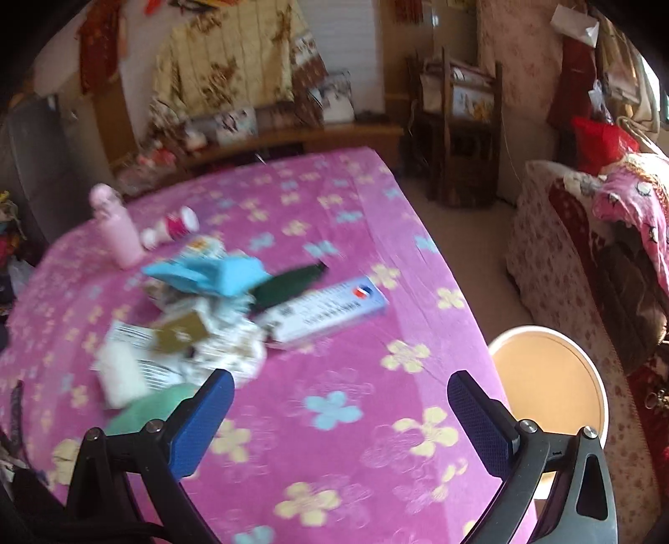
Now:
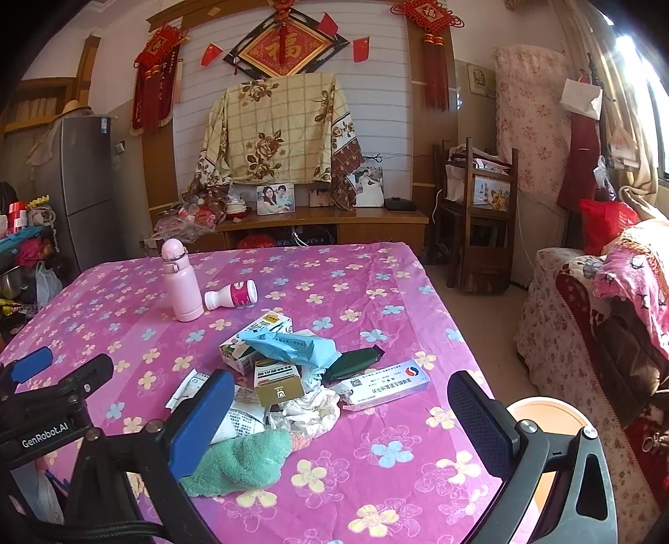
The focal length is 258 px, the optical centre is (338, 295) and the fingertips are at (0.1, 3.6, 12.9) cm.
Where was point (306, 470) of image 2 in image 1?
[228, 432]
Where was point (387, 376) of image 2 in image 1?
[327, 300]
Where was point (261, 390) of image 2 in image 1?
[162, 334]
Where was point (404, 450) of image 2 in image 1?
[349, 405]
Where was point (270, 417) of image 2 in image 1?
[185, 366]
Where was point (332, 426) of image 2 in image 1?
[258, 372]
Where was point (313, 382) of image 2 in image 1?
[233, 316]
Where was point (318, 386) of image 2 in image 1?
[241, 320]
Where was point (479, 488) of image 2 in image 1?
[455, 463]
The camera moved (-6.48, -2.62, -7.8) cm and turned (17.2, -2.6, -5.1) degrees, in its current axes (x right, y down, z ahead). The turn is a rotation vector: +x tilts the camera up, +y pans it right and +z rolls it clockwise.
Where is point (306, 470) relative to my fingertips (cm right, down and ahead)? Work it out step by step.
In image 1: (228, 432)
Lens distortion: too large to triangulate
Estimated depth ≈ 22.2 cm
Right of the camera ≈ -3.3 cm
Down from the camera ≈ 18.2 cm
Offset = (right, down, depth) − fingertips = (-3.3, 18.2, 22.2) − (0.1, 3.6, 12.9) = (-3.4, 14.6, 9.3) cm
Would the fingertips close on that exact spot? no
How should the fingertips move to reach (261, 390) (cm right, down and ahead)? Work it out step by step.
In image 1: (162, 334)
Lens distortion: too large to triangulate
Estimated depth ≈ 24.6 cm
Right of the camera ≈ -8.0 cm
Down from the camera ≈ 9.9 cm
Offset = (right, down, depth) − fingertips = (-8.0, 9.9, 24.6) − (0.1, 3.6, 12.9) = (-8.1, 6.3, 11.7) cm
Would the fingertips close on that exact spot? no
